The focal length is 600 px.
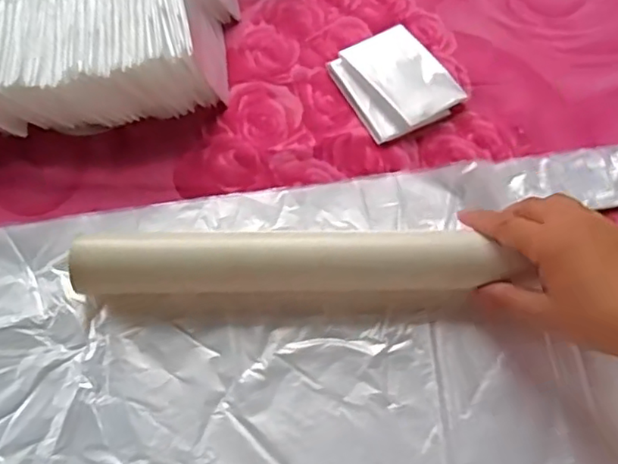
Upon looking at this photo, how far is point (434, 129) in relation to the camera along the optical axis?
0.460m

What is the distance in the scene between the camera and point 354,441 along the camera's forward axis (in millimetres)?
361

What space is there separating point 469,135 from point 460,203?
6.4 cm

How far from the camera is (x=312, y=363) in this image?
1.251 ft

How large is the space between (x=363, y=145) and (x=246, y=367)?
0.612 ft

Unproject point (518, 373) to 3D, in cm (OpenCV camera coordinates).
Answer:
(13.6, 9.2, 38.5)

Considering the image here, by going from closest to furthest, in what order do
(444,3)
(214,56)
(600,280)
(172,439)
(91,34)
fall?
1. (600,280)
2. (172,439)
3. (91,34)
4. (214,56)
5. (444,3)

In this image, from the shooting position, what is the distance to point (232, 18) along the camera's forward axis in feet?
1.624

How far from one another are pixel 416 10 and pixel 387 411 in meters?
0.335

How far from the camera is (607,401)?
0.377 metres

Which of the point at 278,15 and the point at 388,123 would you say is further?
the point at 278,15

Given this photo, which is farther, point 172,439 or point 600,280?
point 172,439

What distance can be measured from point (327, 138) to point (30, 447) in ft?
0.936

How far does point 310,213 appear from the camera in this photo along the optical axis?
0.425 meters

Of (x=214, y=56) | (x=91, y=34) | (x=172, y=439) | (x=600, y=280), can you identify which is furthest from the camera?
(x=214, y=56)

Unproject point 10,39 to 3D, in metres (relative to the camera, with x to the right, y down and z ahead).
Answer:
(-0.209, -0.135, 0.421)

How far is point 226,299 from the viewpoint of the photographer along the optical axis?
381 millimetres

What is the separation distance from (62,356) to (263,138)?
0.206 metres

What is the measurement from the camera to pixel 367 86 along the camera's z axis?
1.512 feet

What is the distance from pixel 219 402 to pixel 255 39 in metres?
0.290

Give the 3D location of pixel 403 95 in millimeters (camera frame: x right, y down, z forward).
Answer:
(72, -104, 455)

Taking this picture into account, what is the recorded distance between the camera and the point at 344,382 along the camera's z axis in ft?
1.236
